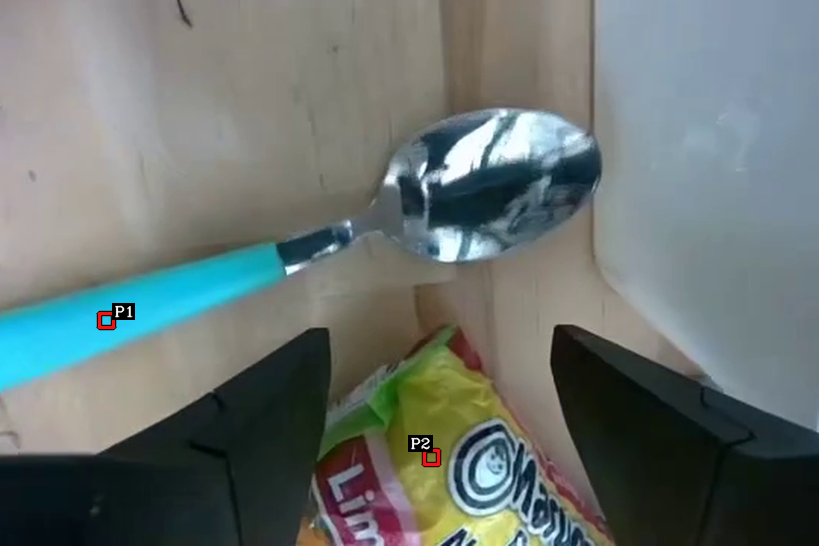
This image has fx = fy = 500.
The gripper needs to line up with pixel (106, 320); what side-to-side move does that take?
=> left by 8.4 centimeters
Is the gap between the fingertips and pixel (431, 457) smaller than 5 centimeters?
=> yes
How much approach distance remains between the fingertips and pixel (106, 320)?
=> 1.3 centimeters
